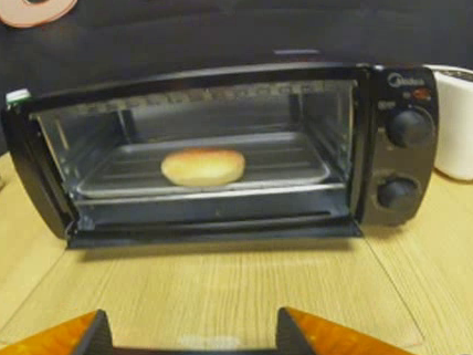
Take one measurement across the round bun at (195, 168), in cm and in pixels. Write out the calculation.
Real span ~ 7.2 cm
Edges: (160, 168), (244, 168)
Span in pixels = 244 - 160 = 84 px
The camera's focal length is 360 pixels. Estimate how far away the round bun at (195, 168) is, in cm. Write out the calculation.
Depth = focal length * real span / span in pixels = 360 * 7.2 / 84 = 30.9 cm
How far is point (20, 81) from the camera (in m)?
0.802
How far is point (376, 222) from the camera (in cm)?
29.7
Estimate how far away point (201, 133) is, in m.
0.456
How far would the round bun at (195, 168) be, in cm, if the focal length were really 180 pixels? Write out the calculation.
Depth = focal length * real span / span in pixels = 180 * 7.2 / 84 = 15.4 cm
